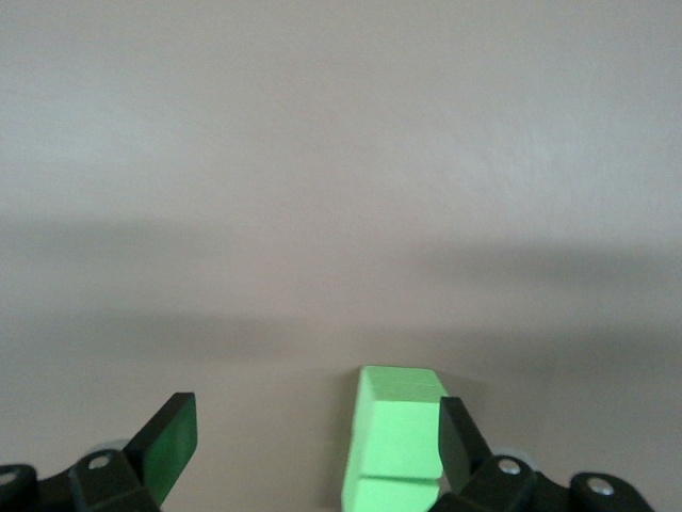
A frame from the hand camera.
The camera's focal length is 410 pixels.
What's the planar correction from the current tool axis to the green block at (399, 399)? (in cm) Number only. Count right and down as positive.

[4.8, 4.5]

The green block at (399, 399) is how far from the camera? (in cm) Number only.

28.6

